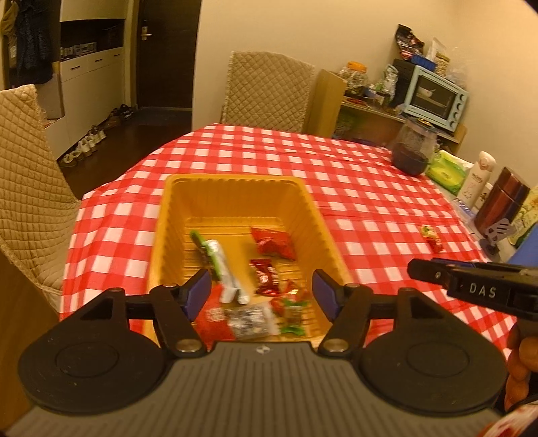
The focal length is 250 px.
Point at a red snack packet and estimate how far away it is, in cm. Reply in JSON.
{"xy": [271, 241], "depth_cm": 34.2}
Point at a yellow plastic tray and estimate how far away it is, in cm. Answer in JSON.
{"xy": [221, 207], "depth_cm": 40.1}
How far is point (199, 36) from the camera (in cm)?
116.4
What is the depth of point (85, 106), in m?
1.834
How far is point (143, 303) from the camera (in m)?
0.084
